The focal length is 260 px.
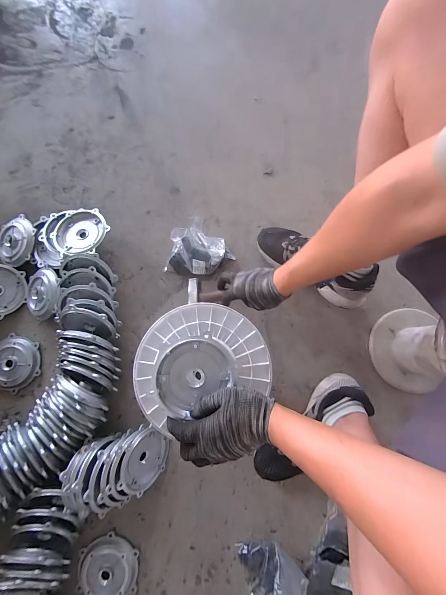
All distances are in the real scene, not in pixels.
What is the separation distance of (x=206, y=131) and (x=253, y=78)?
23.6 centimetres

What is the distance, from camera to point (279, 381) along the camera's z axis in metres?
0.648

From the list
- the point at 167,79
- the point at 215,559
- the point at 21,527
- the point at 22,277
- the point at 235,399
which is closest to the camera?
the point at 235,399

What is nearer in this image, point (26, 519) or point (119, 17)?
point (26, 519)

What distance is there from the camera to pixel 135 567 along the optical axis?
0.561 meters

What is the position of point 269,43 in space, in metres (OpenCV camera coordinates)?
(0.147, -0.810, 0.824)

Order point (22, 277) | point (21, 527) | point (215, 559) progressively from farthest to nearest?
point (22, 277) > point (215, 559) > point (21, 527)

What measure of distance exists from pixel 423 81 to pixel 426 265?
0.219 meters

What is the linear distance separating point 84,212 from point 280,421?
64.1 centimetres

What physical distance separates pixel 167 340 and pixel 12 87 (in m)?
0.969

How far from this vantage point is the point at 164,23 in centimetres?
82.7

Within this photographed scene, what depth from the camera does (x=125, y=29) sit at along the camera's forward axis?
2.705 ft

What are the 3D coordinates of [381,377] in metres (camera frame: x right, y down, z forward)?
(0.384, 0.194, 0.643)

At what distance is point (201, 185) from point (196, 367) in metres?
0.522

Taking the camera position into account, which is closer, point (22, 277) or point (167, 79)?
point (22, 277)

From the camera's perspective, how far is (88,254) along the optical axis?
23.45 inches

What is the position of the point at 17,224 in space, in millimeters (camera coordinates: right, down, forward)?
(-522, -185, 646)

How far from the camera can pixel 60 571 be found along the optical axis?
513 mm

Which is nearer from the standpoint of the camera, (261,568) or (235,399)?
(235,399)

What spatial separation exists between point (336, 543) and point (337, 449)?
483mm

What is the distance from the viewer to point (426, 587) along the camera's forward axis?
195 mm

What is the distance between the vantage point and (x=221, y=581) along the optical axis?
0.574 m

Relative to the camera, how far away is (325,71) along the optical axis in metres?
0.797
